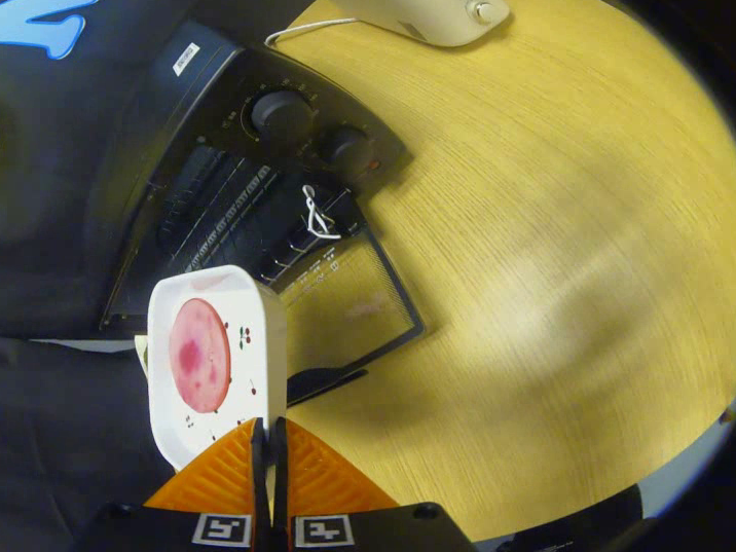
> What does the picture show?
A gripper is holding a white dish with a round pink item in front of an open toaster oven on a wooden table.
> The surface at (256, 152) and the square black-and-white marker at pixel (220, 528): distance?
Roughly 0.229 m.
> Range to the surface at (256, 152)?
I'd estimate 0.205 m.
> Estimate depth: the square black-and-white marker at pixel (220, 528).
Roughly 0.051 m from the viewpoint.
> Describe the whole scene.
A gripper with orange fingers holds a white dish with a pink, round item in it, near an open black toaster oven. The oven sits on a light wood-grain table, with a pale object with a cord at the top. Dark fabric or a dark surface fills the left side.
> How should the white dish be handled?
Grip it firmly by its rim and keep it level so the pink item doesn't slide out.
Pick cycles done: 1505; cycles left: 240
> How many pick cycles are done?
1505 cycles
